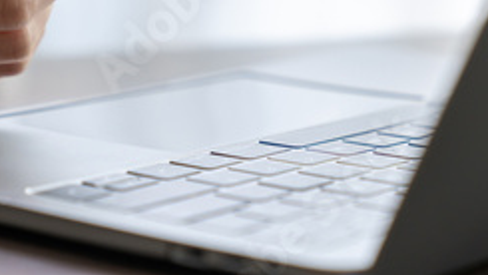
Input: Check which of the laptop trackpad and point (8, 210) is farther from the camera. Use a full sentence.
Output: Ranking the laptop trackpad and point (8, 210) by depth, the farther comes out as the laptop trackpad.
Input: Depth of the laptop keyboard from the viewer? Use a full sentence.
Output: In camera coordinates, the laptop keyboard has a depth of 0.495 meters.
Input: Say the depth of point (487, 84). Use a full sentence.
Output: The z-distance from the camera to point (487, 84) is 0.420 meters.
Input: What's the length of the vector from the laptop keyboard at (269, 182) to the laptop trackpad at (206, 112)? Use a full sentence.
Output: Measured point to point, the laptop keyboard at (269, 182) and the laptop trackpad at (206, 112) are 0.120 meters apart.
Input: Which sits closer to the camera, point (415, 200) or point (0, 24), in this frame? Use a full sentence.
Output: Of point (415, 200) and point (0, 24), the lower depth value goes to point (415, 200).
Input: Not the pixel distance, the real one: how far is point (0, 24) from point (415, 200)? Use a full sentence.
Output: Measured point to point, point (0, 24) and point (415, 200) are 0.229 meters apart.
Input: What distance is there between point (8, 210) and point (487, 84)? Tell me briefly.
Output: Straight-line distance, point (8, 210) to point (487, 84): 0.152 meters.
